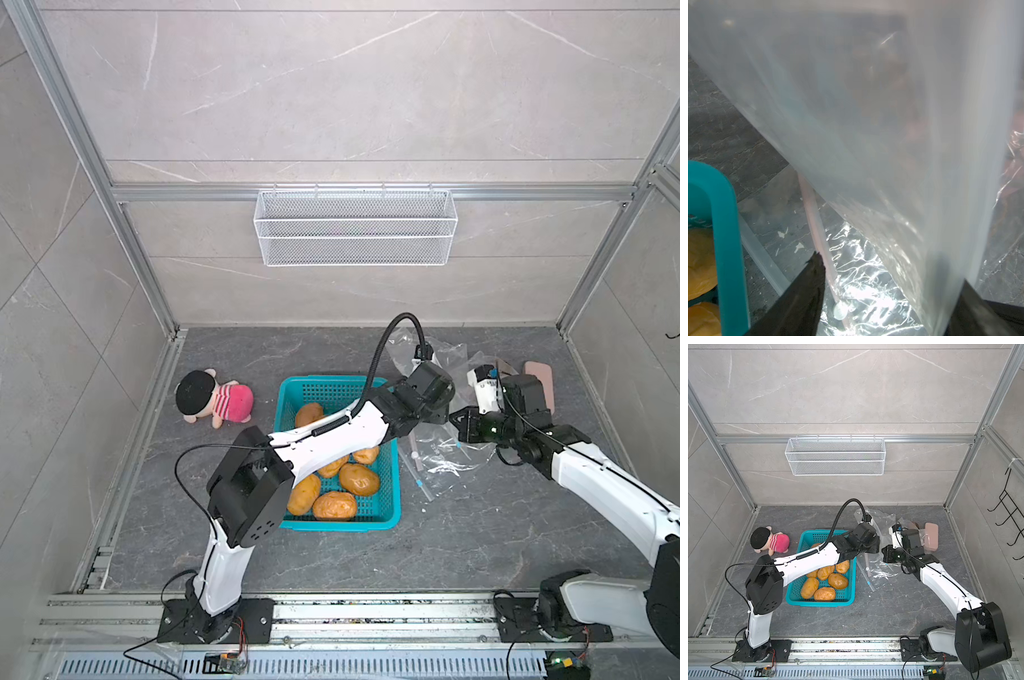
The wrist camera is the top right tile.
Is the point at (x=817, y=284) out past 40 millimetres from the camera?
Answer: yes
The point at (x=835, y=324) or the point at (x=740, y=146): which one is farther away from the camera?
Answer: the point at (x=740, y=146)
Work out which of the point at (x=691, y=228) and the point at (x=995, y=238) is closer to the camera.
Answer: the point at (x=691, y=228)
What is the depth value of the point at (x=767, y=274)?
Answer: approximately 217 millimetres
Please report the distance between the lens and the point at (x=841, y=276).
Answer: approximately 224 millimetres
